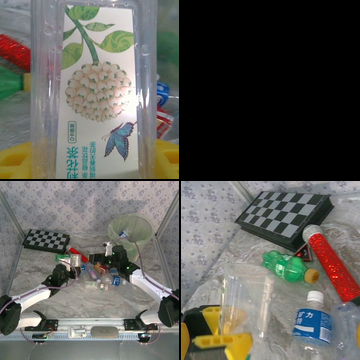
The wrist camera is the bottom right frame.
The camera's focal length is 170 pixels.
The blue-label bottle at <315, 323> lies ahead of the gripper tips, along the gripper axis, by 14.0 cm.
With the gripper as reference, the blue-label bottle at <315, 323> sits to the right.
